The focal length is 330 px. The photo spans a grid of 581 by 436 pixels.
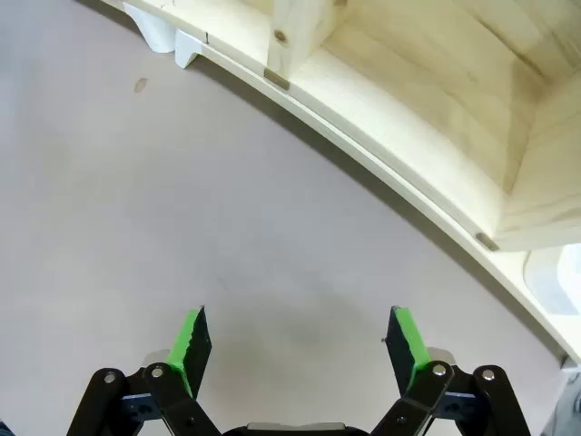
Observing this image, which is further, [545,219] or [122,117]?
[122,117]

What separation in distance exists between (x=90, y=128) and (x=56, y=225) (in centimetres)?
9.1

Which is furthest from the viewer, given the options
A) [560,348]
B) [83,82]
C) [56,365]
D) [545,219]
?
[560,348]

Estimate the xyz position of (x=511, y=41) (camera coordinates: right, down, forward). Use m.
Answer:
(0.203, -0.170, 0.221)

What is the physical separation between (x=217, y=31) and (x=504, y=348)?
0.379 meters

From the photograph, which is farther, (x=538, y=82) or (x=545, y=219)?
(x=538, y=82)

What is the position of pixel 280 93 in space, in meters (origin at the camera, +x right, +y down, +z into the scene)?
(-0.007, -0.093, 0.219)

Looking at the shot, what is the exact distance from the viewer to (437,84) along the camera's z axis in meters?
0.218

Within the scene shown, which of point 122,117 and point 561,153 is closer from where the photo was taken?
point 561,153

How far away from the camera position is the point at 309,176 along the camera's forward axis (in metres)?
0.266

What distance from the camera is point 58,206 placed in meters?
0.234

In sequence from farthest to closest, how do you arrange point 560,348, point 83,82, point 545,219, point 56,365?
point 560,348
point 83,82
point 56,365
point 545,219

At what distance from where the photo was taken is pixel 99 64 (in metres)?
0.257

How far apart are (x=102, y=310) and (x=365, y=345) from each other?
215 mm

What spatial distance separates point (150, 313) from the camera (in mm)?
233

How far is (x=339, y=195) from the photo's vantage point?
0.876 ft

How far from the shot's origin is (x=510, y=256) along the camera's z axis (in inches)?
8.76

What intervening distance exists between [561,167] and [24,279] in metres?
0.428

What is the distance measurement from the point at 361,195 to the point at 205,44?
175 millimetres

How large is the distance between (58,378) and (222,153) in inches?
9.58

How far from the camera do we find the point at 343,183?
0.882ft

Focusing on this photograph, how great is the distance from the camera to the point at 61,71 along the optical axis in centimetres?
25.1

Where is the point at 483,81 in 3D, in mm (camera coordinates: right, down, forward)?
(162, -121, 226)
